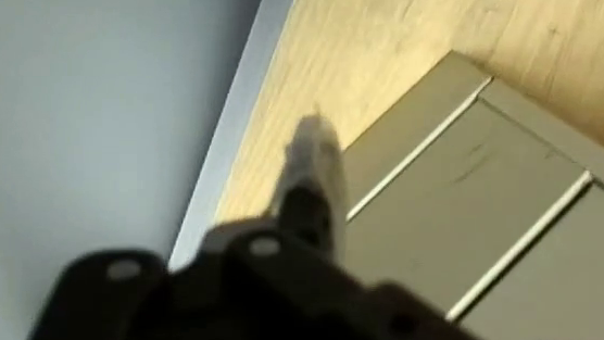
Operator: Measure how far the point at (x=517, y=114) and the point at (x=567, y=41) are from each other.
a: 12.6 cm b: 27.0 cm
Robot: a
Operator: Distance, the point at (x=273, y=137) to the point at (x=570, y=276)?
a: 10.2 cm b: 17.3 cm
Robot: b
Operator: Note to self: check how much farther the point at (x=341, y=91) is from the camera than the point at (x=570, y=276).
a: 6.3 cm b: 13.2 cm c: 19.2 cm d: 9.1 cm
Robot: d
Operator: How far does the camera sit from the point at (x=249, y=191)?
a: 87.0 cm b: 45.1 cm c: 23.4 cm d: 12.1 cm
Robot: b
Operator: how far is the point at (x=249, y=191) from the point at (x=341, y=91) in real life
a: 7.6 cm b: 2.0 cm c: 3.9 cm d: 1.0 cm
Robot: a
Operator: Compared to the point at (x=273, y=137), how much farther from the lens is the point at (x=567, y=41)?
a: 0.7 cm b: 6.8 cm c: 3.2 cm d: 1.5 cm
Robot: b
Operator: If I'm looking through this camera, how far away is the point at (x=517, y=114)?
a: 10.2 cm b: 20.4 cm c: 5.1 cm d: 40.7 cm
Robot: d
